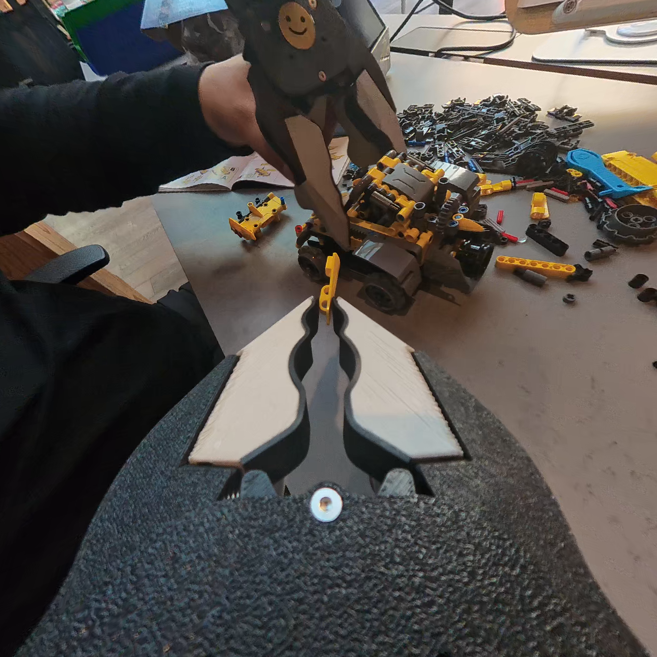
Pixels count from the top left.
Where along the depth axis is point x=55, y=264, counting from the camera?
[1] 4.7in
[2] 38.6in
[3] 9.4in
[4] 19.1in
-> 4
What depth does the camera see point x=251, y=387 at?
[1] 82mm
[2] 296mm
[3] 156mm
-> 1
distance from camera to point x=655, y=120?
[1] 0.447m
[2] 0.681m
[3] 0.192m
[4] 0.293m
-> 4
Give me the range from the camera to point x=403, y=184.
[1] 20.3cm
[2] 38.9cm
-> 1
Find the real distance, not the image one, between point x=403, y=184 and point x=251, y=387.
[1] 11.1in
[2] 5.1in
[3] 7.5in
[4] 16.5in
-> 3
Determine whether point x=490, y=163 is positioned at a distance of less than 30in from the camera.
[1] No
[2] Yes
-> 2
